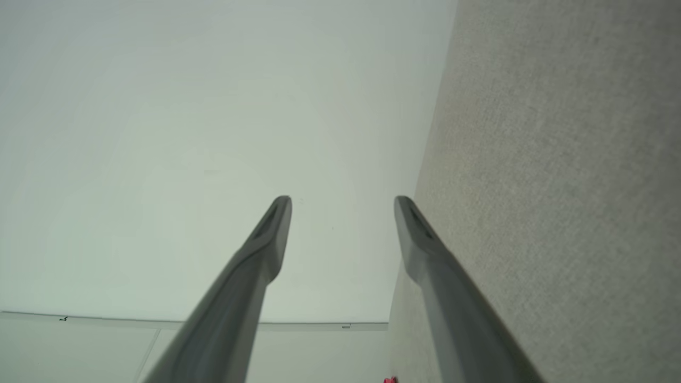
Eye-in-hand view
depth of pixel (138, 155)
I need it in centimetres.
66.9 centimetres
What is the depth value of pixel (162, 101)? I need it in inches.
23.4 inches
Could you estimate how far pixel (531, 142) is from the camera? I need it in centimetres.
18.0 centimetres
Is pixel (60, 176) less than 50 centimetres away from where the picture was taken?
no
